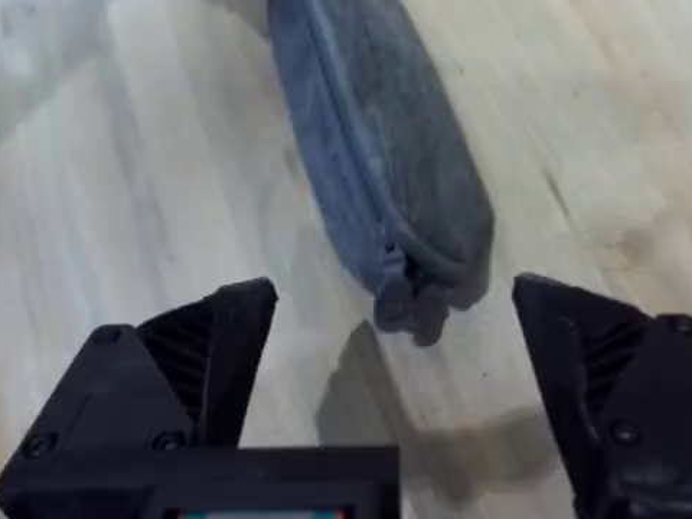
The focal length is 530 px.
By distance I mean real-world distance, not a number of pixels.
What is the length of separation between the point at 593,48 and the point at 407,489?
26.0 centimetres

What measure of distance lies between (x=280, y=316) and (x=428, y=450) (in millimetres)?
113

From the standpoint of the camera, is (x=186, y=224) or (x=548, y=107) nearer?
(x=548, y=107)

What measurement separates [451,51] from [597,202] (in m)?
0.126

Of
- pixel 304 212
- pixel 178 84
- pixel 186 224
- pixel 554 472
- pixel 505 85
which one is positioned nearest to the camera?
pixel 554 472

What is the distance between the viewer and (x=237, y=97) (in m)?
0.358

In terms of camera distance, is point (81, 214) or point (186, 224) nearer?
point (186, 224)

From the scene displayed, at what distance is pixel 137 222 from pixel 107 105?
97mm

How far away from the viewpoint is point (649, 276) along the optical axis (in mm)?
252

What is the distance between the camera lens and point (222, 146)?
354 millimetres

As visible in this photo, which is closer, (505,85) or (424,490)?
(424,490)

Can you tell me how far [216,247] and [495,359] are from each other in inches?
7.23

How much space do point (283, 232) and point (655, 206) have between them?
0.683ft

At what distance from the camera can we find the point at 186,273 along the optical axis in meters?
0.344

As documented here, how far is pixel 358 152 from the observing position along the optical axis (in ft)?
0.726

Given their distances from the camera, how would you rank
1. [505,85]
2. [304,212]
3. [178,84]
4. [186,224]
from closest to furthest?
1. [505,85]
2. [304,212]
3. [186,224]
4. [178,84]

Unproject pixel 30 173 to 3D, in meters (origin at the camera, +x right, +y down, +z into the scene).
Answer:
(-0.230, -0.063, 0.407)

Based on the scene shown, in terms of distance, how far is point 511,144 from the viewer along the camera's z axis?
28.8 centimetres

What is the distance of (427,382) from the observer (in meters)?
0.280

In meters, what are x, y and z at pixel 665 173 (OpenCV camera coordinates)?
(0.164, -0.044, 0.258)

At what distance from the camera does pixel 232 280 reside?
0.332 meters

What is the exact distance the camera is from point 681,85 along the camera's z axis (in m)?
0.263

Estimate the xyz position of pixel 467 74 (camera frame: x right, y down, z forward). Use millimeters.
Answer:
(72, -110, 305)
